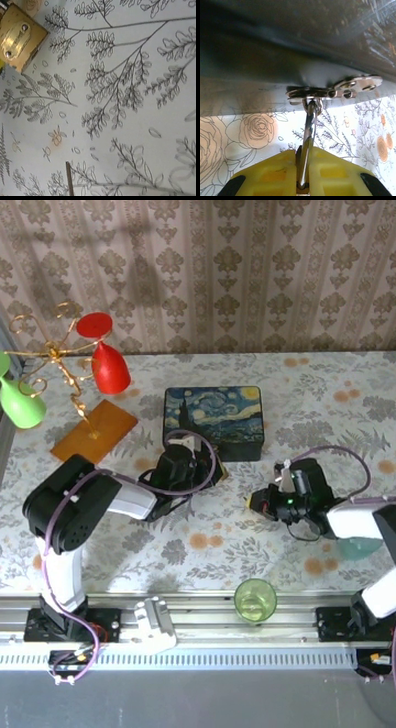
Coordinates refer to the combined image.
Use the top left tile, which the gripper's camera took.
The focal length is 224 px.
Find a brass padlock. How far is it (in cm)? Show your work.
Pixel: (18, 39)
Edge pixels: (0, 58), (31, 17)
Span in pixels = sqrt((31 - 0)^2 + (58 - 17)^2) = 51 px
Actual span ≈ 2.9 cm
Distance = focal length * actual span / span in pixels = 224 * 2.9 / 51 = 12.7 cm
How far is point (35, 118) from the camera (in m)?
0.16
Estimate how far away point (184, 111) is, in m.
0.08
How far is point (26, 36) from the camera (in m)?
0.13
